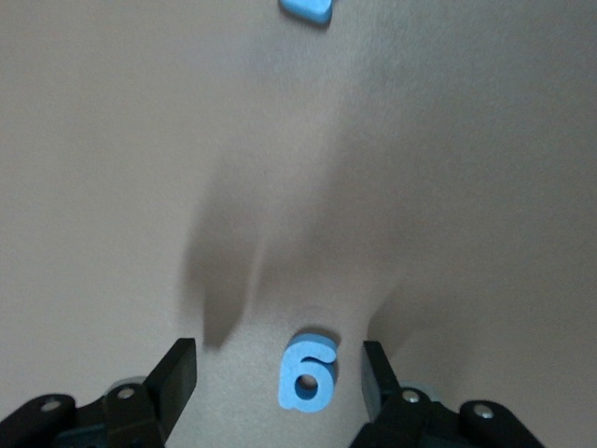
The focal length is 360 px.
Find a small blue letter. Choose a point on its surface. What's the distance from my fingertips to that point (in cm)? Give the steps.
Where the fingertips would meet: at (278, 364), depth ≈ 16.4 cm
Small blue letter: at (310, 355), depth ≈ 15.3 cm
Forward = object depth − fingertip depth = 15.3 − 16.4 = -1.1 cm
Right of the fingertips ≈ 1.4 cm
Down from the fingertips ≈ -0.8 cm
Total distance = √(forward² + right² + down²) = √((-1.1)² + 1.4² + (-0.8)²) = 2.0 cm
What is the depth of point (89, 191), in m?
0.16
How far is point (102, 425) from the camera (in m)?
0.10
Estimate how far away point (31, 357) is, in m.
0.18
